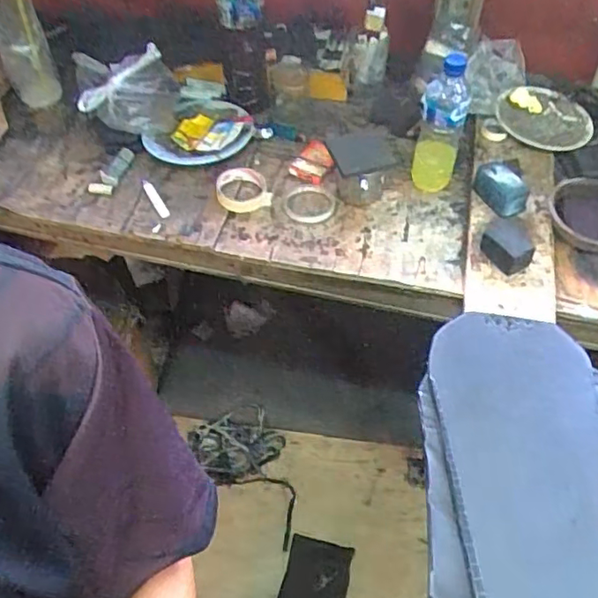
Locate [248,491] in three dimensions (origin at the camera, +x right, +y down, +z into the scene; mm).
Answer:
(-132, 503, 1492)

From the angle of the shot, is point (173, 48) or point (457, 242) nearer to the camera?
point (457, 242)

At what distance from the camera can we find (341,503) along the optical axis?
1478 millimetres

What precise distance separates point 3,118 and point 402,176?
0.719 m

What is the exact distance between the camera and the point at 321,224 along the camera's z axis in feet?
2.999

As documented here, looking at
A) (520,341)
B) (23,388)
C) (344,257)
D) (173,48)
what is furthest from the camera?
(173,48)

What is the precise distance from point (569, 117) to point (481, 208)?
30.8cm

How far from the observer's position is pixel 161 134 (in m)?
1.023

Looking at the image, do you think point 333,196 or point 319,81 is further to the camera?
point 319,81

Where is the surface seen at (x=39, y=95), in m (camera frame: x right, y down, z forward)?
(-0.488, -0.382, 1.074)

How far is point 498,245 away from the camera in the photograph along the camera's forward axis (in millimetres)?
821

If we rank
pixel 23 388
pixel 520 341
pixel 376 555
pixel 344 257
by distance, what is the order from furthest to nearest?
pixel 376 555
pixel 344 257
pixel 520 341
pixel 23 388

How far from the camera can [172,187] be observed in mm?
954

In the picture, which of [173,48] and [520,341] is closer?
[520,341]

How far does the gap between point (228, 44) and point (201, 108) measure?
0.401 feet

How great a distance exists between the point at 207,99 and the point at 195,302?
2.358ft

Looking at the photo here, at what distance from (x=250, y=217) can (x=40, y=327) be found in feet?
2.291

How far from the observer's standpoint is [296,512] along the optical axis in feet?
4.796

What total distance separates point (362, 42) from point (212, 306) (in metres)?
0.905

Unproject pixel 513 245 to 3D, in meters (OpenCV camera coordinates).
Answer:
(0.313, -0.078, 0.833)

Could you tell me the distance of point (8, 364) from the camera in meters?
0.221

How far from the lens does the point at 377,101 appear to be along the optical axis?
1.097m

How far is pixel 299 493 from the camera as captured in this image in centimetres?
149.0
